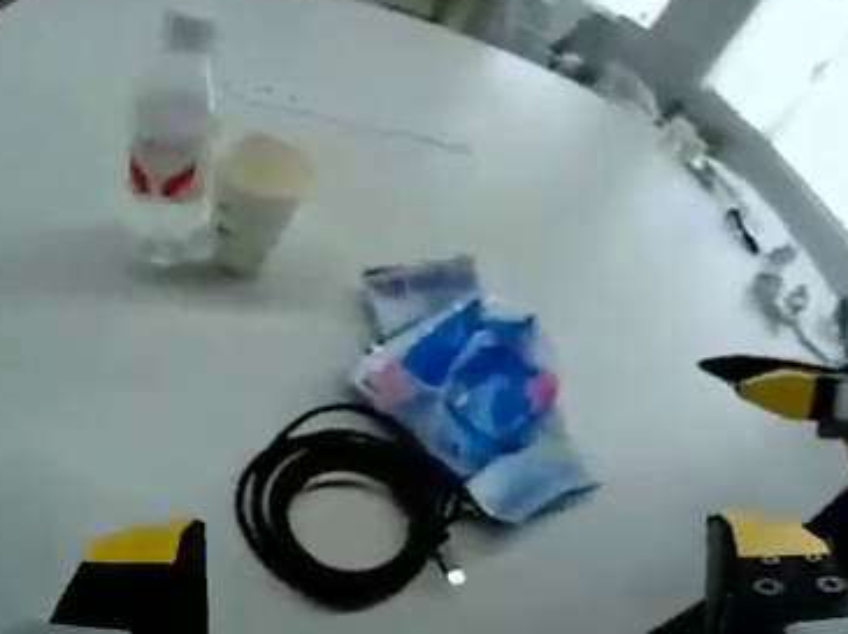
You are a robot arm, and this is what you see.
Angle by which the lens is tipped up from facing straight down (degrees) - 47 deg
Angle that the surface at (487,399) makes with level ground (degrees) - 12 deg
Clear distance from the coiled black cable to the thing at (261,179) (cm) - 11.0 centimetres
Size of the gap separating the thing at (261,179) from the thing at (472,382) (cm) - 9.4 centimetres
